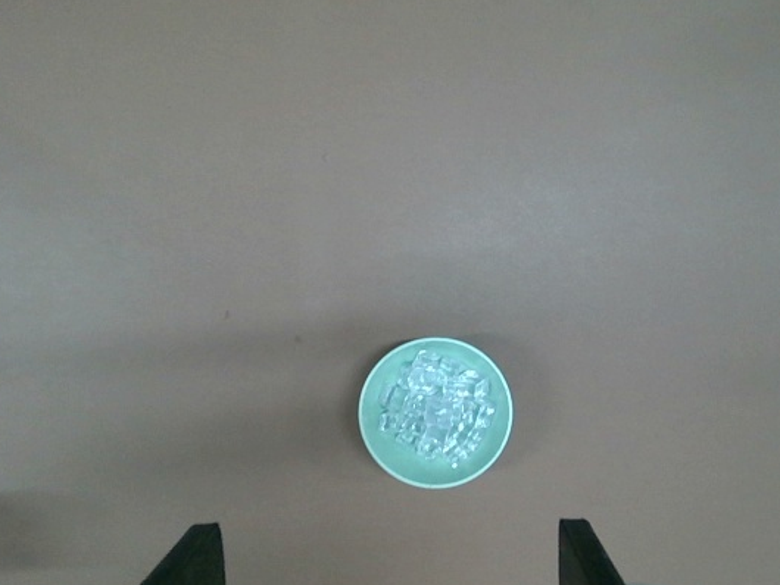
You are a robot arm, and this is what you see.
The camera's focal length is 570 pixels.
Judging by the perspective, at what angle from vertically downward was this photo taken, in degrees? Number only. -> 4
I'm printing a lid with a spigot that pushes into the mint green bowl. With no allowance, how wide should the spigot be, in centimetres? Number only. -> 13
